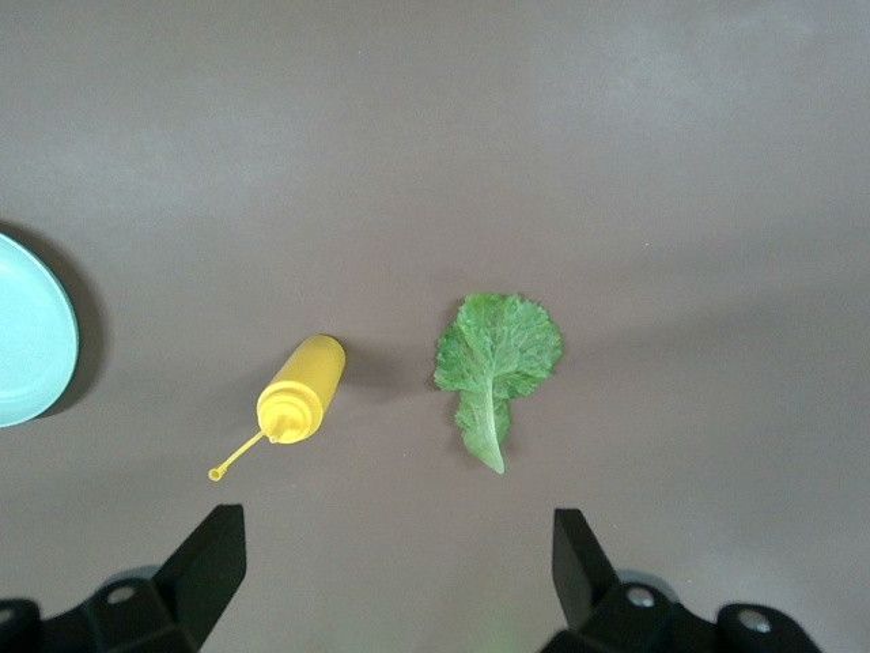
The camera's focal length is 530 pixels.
[INFO] axial distance tip to the yellow squeeze bottle (meters): 0.209
[INFO] fingertip-to-green lettuce leaf lateral offset (meters; positive means right): +0.068
[INFO] TCP lateral offset to the yellow squeeze bottle (meters; count right as positive): -0.084
[INFO] forward reach from the fingertips to the green lettuce leaf (meters): 0.333
